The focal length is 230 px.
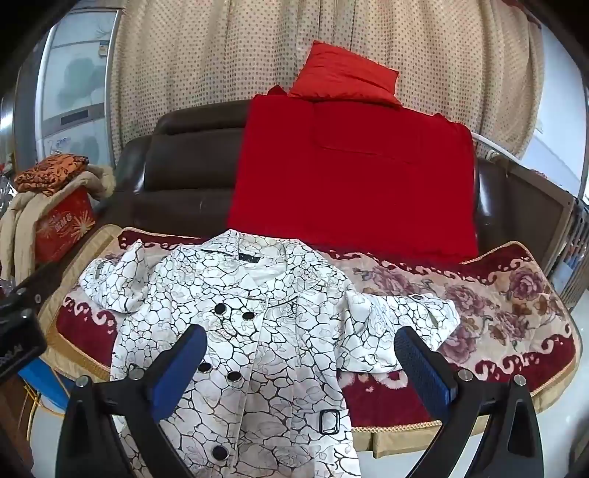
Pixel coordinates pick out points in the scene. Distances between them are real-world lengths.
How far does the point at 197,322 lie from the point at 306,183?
0.446m

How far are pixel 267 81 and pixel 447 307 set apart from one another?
98.7 cm

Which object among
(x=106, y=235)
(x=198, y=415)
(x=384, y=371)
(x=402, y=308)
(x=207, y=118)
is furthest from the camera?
(x=207, y=118)

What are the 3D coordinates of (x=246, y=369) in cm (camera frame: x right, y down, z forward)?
(-7.1, 15.3, 28.2)

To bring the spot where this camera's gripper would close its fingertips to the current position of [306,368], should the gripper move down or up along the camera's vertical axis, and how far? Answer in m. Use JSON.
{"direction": "down", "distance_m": 0.116}

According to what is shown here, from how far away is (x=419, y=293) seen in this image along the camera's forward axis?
0.448 meters

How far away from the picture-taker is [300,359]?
0.988 ft

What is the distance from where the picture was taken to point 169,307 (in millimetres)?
355

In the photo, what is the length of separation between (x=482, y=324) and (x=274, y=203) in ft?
1.963

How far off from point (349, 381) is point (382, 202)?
48.4 centimetres

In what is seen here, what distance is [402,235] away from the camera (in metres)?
0.590

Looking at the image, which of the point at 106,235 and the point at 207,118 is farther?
the point at 207,118

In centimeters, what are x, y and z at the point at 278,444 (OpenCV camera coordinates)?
(-2.3, 22.1, 20.1)

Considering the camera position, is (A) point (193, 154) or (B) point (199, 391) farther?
(A) point (193, 154)

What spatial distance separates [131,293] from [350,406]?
40.6cm

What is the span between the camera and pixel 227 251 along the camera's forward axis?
0.471 meters

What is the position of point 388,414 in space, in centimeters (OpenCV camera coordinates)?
(12.5, 21.5, 23.9)

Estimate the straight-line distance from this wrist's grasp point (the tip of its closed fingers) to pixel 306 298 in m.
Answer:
0.268

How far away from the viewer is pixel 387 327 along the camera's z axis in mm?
337

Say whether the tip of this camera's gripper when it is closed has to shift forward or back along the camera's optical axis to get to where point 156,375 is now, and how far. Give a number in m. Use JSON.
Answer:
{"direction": "back", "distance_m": 0.067}

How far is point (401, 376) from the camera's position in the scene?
282 millimetres

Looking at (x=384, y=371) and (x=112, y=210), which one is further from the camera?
(x=112, y=210)

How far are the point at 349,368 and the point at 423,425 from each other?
0.491 ft

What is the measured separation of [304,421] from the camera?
0.229 metres

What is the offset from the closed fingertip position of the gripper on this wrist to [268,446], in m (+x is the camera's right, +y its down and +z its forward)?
(-0.036, 0.185, 0.069)

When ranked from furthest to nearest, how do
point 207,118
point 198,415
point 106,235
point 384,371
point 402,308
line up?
point 207,118 → point 106,235 → point 402,308 → point 384,371 → point 198,415

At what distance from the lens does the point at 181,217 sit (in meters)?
0.633
